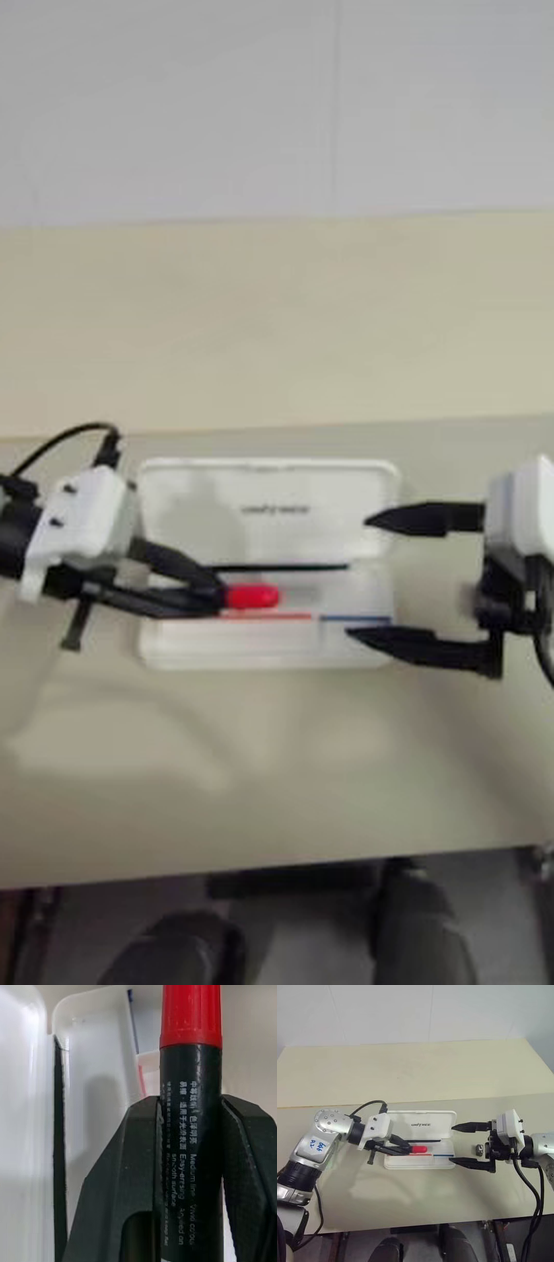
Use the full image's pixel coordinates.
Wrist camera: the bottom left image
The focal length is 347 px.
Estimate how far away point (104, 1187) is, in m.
0.063
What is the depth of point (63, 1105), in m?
0.191
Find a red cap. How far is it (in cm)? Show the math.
Pixel: (191, 992)
Endpoints: (163, 992), (221, 994)
Span in pixels = sqrt((221 - 163)**2 + (994 - 992)**2) = 58 px
Real span ~ 1.7 cm
Distance = focal length * real span / span in pixels = 347 * 1.7 / 58 = 10.2 cm
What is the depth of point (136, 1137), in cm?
7.1
